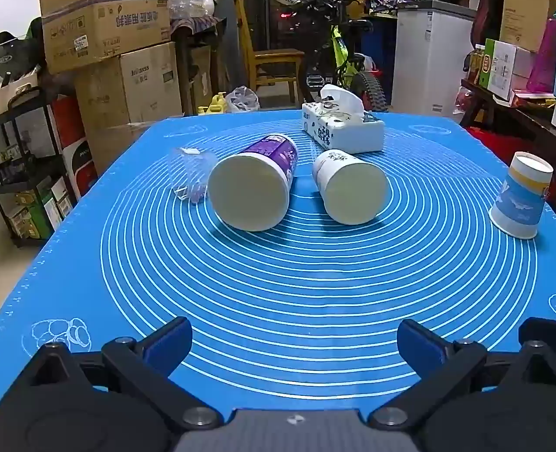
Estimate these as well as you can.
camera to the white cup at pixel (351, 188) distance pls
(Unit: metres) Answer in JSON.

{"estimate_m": 0.309}

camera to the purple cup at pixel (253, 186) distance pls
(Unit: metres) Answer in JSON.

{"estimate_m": 0.304}

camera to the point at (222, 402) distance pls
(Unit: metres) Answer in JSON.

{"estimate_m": 0.184}

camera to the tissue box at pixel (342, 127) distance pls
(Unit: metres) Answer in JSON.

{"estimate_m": 0.447}

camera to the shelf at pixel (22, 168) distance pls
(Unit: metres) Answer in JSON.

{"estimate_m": 0.859}

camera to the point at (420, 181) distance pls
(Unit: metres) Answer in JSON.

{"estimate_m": 0.403}

